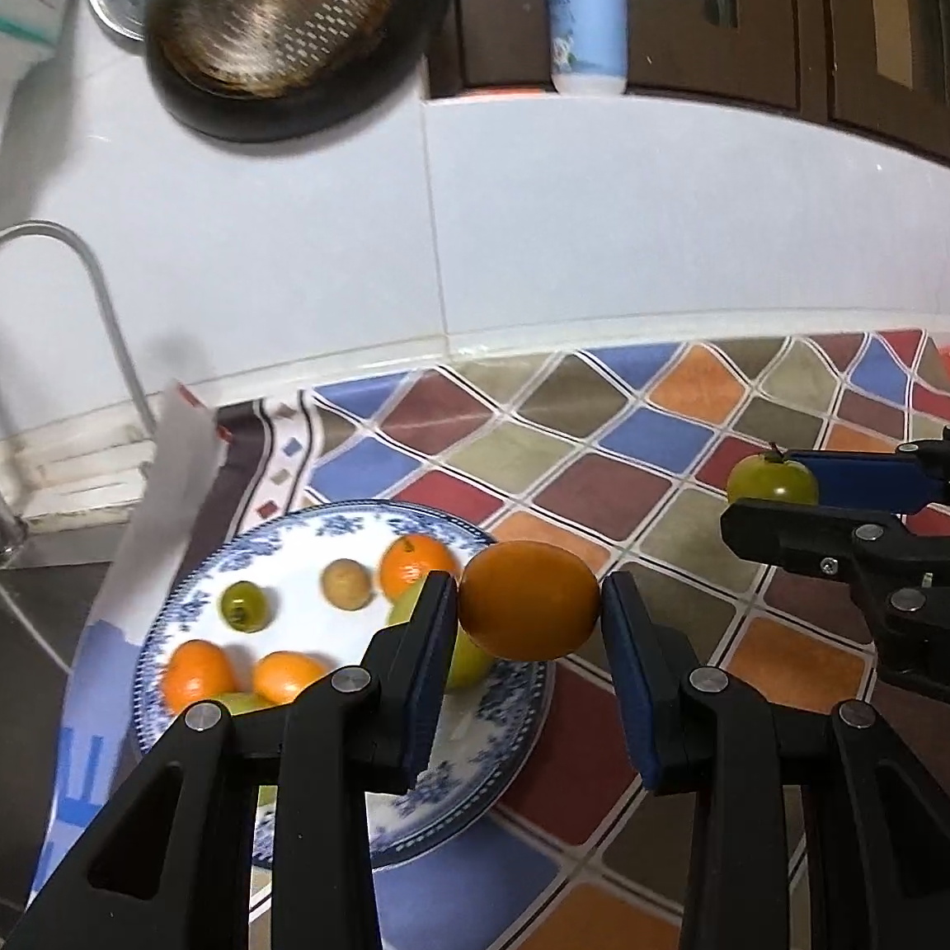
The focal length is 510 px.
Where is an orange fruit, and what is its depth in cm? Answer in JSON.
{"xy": [527, 594], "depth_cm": 10.8}
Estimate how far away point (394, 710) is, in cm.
7.1
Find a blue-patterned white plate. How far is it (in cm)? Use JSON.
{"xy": [491, 724], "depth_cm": 18.5}
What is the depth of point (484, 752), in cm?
17.4
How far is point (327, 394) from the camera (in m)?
0.37
